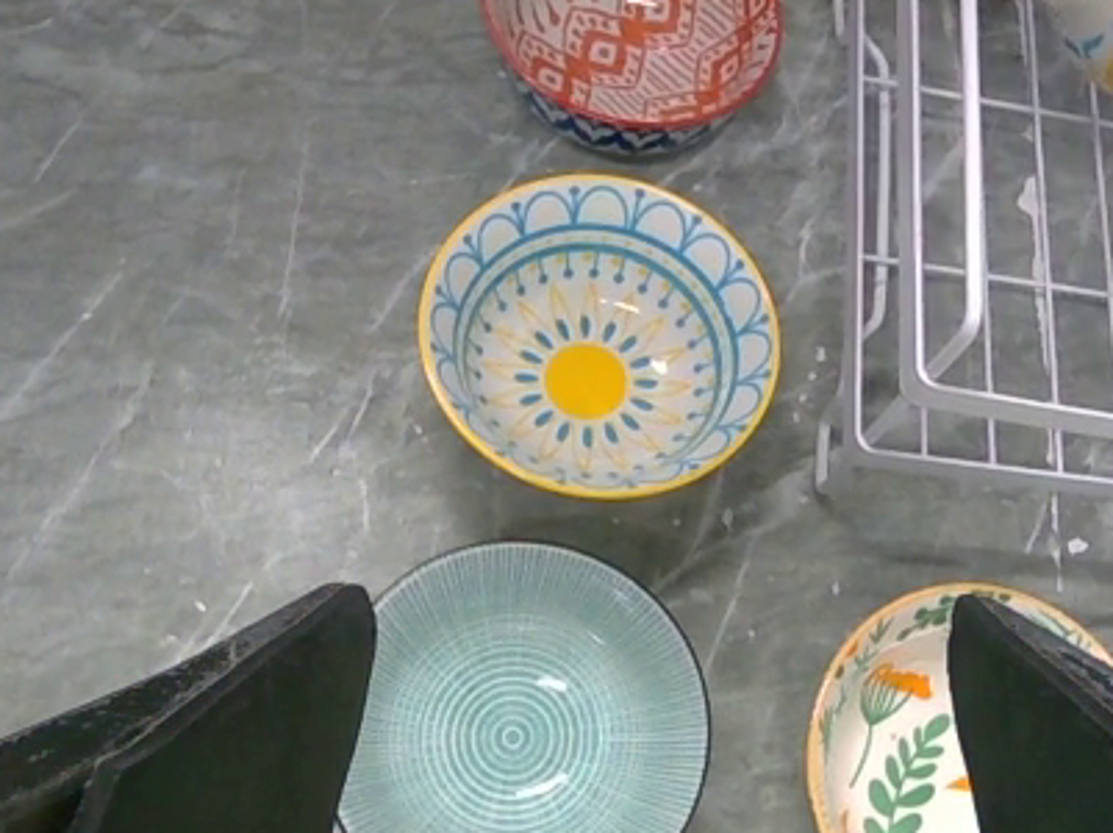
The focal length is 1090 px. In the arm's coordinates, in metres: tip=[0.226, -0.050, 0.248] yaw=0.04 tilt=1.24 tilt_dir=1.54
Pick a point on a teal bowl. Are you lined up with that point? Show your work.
Teal bowl: at (537, 731)
Going straight down, the gripper lands at: (539, 772)
Error right in the image ≈ -0.001 m
Error up in the image ≈ 0.013 m
Image right, in the arm's axes = (cos(yaw), sin(yaw)) = (cos(0.04), sin(0.04)) = (0.999, 0.040)
Image up, in the arm's axes = (-sin(yaw), cos(yaw)) = (-0.040, 0.999)
Move = error right × image right + error up × image up = -0.001 × (0.999, 0.040) + 0.013 × (-0.040, 0.999) = (-0.002, 0.013) m
Target = tip + move = (0.226, -0.050) + (-0.002, 0.013) = (0.224, -0.037) m
Length of the move = √((-0.002)² + 0.013²) = 0.013 m
Lined up (within 0.02 m)? 0.013 < 0.02, so yes
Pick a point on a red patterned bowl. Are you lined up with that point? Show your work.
Red patterned bowl: at (628, 4)
Going straight down, the gripper lands at: (539, 772)
Error right in the image ≈ 0.021 m
Error up in the image ≈ 0.316 m
Image right, in the arm's axes = (cos(yaw), sin(yaw)) = (cos(0.04), sin(0.04)) = (0.999, 0.040)
Image up, in the arm's axes = (-sin(yaw), cos(yaw)) = (-0.040, 0.999)
Move = error right × image right + error up × image up = 0.021 × (0.999, 0.040) + 0.316 × (-0.040, 0.999) = (0.008, 0.317) m
Target = tip + move = (0.226, -0.050) + (0.008, 0.317) = (0.234, 0.267) m
Length of the move = √(0.008² + 0.317²) = 0.317 m
Lined up (within 0.02 m)? 0.317 ≥ 0.02, so no
